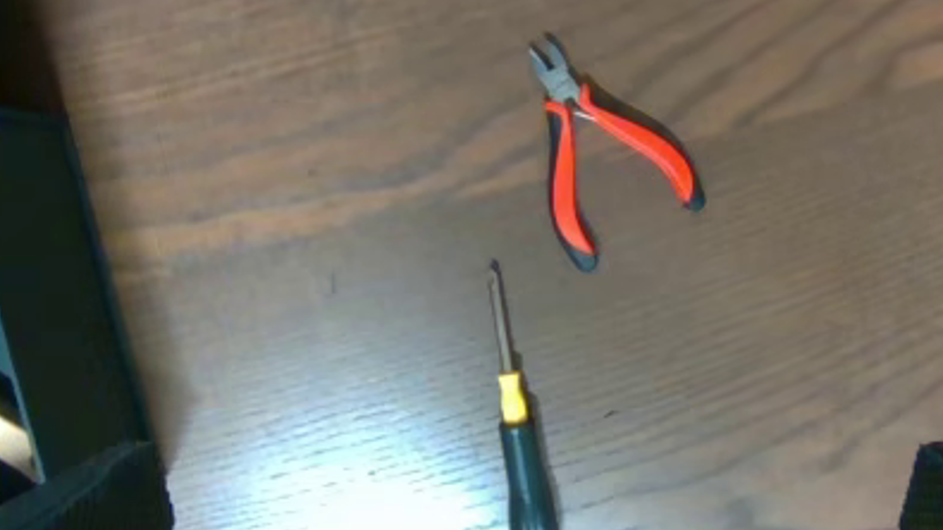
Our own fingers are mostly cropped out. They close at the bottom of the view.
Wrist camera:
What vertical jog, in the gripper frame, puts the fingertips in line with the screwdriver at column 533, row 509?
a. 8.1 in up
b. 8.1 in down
b. 8.1 in down
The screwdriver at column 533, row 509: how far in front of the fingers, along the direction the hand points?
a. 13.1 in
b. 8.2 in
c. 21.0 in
b. 8.2 in
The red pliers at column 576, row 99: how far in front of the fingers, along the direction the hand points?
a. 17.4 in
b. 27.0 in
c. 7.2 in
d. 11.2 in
d. 11.2 in
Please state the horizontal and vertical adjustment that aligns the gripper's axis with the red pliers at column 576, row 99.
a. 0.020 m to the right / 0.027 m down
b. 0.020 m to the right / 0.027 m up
a. 0.020 m to the right / 0.027 m down
